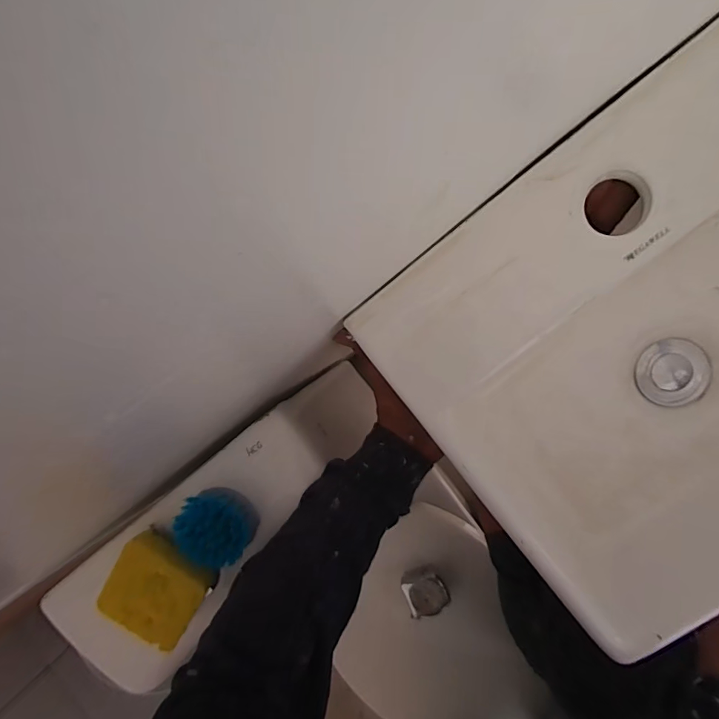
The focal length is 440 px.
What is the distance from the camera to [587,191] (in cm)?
26.2

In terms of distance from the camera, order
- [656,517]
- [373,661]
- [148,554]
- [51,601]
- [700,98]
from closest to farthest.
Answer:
[700,98] → [656,517] → [148,554] → [51,601] → [373,661]

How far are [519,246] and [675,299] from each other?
0.161 m

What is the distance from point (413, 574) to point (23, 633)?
2.708 ft

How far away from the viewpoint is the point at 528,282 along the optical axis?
0.272m

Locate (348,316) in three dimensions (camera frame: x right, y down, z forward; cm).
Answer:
(-0.8, -2.8, 28.9)

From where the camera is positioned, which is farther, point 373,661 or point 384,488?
point 373,661

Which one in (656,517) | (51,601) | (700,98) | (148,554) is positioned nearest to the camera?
(700,98)

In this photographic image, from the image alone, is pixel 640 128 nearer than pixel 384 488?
Yes

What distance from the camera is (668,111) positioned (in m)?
0.255

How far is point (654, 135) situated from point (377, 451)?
287 millimetres

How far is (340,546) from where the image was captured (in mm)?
359

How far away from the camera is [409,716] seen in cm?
72.9

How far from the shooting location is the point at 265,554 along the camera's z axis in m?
0.373

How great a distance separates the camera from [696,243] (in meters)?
0.327

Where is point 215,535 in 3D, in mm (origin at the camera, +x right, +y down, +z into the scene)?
(-120, 146, 367)

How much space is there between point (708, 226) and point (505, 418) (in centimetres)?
20.3

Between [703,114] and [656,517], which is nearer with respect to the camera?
[703,114]

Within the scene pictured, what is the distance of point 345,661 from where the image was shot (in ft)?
2.387

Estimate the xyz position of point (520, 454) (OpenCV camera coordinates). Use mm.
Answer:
(127, 75, 349)

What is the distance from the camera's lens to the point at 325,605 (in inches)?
13.97

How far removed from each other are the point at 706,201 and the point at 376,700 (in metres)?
0.823
